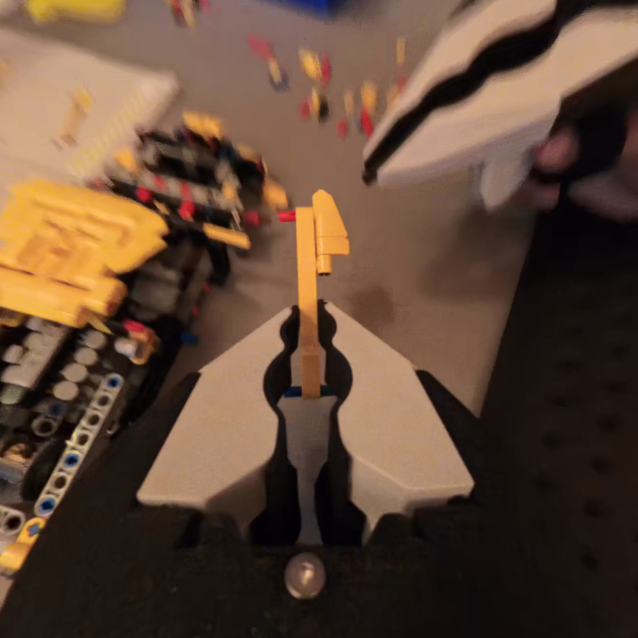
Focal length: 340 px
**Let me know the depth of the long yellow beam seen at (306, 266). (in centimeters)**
15.3 cm

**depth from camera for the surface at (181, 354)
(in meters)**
0.191 m

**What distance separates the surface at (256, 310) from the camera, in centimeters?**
20.7 cm

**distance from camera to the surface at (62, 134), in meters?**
0.255 m

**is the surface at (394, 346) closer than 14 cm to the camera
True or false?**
False

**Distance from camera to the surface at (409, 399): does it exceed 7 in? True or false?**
False

